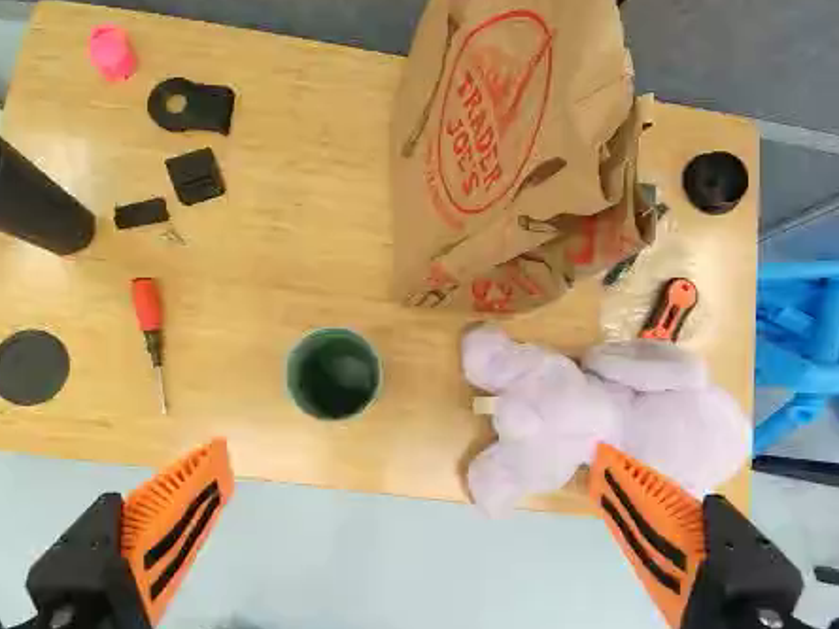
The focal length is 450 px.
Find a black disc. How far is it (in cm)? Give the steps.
Position in the image: (29, 365)
Edge pixels: (29, 331), (29, 405)
Span in pixels = 405 - 331 = 74 px
Real span ≈ 9.2 cm
Depth = focal length * real span / span in pixels = 450 * 9.2 / 74 = 55.9 cm
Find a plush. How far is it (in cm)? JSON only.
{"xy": [647, 399], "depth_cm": 45.9}
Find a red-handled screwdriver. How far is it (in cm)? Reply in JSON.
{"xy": [148, 305], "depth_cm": 55.4}
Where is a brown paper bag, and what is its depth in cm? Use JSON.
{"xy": [516, 116], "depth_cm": 41.7}
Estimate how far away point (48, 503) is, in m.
1.207
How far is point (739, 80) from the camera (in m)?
0.653
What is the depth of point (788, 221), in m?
1.032
